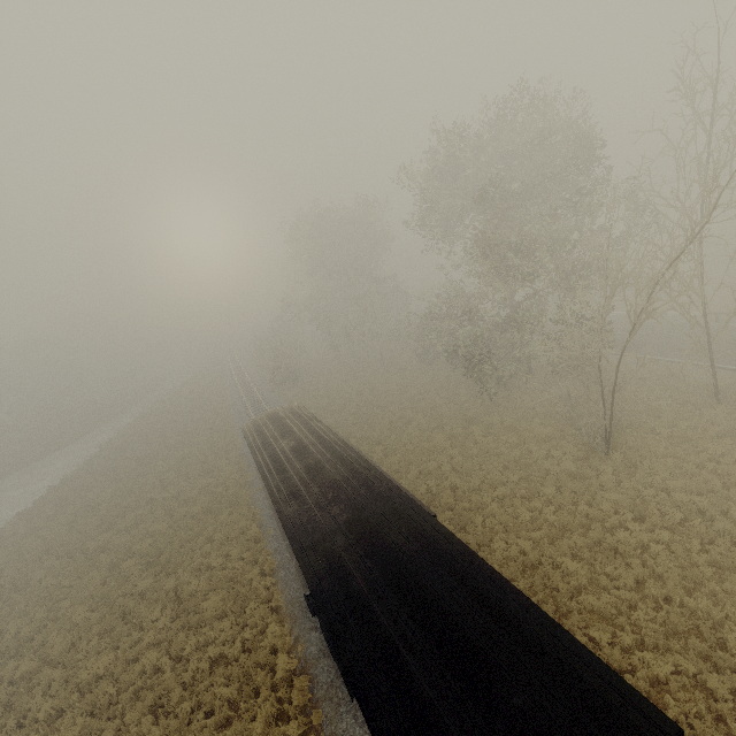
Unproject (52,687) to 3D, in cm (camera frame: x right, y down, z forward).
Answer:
(-1179, 1192, 1375)

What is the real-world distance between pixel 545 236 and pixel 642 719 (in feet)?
69.7

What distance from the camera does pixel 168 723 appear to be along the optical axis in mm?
11688

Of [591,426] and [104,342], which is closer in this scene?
[591,426]

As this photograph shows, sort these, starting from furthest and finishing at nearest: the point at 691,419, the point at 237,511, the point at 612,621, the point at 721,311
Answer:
the point at 721,311 > the point at 237,511 > the point at 691,419 > the point at 612,621

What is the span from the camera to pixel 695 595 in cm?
1111

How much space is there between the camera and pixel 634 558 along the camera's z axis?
12.5m

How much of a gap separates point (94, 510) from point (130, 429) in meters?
20.7

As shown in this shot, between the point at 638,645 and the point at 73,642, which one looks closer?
the point at 638,645

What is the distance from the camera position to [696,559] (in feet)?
39.1

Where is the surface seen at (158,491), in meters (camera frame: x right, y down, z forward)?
(-15.38, 9.06, 26.97)

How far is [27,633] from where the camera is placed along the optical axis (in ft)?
55.8

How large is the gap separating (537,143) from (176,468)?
3377cm

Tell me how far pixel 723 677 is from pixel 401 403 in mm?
22280

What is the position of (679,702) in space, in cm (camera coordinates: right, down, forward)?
(767, 823, 907)

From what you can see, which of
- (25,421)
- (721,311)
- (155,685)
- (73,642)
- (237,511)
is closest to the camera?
(155,685)

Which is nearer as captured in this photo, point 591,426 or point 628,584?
point 628,584

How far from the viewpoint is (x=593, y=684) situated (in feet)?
17.5

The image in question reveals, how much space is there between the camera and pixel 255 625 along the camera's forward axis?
14398 millimetres

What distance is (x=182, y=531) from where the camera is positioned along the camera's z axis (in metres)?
21.7

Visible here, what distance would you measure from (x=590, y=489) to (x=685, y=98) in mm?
16206
